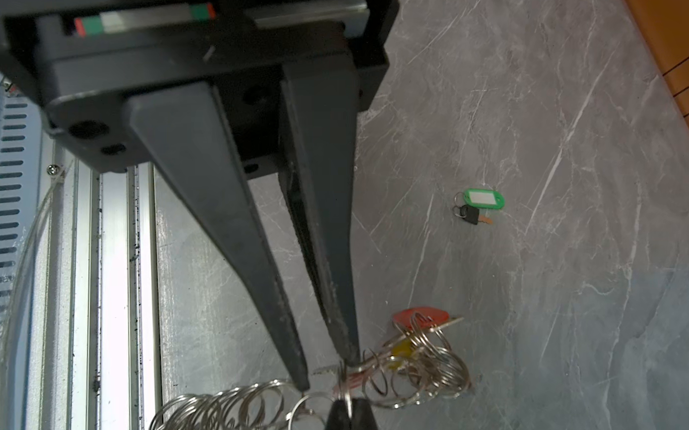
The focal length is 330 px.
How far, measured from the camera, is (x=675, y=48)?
51.9cm

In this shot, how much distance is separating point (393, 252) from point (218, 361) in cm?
18.5

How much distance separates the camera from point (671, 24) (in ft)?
1.712

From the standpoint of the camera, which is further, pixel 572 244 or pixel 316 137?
pixel 572 244

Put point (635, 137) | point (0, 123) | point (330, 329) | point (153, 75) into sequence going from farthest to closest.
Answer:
1. point (635, 137)
2. point (0, 123)
3. point (330, 329)
4. point (153, 75)

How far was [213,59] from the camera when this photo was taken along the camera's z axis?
82 millimetres

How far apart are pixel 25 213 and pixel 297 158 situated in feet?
1.080

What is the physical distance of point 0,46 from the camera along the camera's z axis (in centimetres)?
7.2

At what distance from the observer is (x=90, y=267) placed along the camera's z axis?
289 millimetres

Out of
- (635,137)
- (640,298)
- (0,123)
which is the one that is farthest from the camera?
(635,137)

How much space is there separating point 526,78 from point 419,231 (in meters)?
0.272

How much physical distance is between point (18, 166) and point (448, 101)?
0.442 m

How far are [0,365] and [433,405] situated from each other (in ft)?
1.140

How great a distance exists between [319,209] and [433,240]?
282 mm

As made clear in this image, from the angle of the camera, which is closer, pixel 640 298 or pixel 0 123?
pixel 0 123

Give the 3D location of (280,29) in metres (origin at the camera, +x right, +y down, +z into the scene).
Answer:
(-0.017, -0.045, 0.088)

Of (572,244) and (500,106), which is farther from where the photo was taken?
(500,106)

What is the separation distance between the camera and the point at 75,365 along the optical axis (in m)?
0.264

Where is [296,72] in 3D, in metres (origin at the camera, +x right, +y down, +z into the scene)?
(-0.012, -0.034, 0.087)

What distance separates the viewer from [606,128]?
1.483 feet

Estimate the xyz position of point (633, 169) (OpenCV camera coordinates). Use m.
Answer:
(0.384, -0.056, 0.437)

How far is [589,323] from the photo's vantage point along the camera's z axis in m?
0.355

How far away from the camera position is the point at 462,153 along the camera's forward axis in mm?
395
